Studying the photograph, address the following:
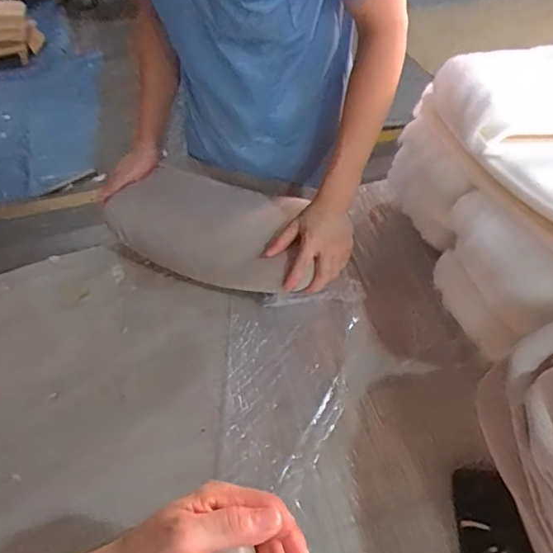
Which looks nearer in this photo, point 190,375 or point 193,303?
point 190,375

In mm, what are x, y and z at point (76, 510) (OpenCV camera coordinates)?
(-232, 271, 558)

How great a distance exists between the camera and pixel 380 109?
0.71 metres

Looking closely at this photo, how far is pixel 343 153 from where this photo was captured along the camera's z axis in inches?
27.62

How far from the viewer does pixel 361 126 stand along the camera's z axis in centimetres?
70.3

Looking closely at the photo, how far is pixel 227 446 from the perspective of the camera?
1.963 feet

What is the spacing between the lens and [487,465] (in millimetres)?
561

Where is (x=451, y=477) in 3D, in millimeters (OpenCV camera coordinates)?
(203, 233, 559)

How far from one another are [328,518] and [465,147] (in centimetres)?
49.9

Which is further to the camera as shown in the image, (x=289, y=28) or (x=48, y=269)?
(x=48, y=269)

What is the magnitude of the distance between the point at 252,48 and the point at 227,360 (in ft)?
1.51

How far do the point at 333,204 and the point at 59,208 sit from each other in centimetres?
182.9

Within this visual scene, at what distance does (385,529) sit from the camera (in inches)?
20.73

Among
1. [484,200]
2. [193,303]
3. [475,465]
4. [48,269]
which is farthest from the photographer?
[48,269]

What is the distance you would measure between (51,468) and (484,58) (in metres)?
0.81

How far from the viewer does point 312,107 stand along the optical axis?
0.79 meters

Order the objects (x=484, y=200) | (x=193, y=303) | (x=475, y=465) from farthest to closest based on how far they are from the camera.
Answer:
(x=193, y=303), (x=484, y=200), (x=475, y=465)

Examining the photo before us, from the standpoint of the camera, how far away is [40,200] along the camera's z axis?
2244 mm

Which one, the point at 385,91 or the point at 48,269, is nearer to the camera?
the point at 385,91

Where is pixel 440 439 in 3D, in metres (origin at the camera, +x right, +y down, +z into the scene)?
(0.202, 0.201, 0.594)

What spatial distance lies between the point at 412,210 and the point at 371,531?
0.50 meters

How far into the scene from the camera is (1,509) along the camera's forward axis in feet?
1.84

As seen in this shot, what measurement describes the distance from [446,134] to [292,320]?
0.35m
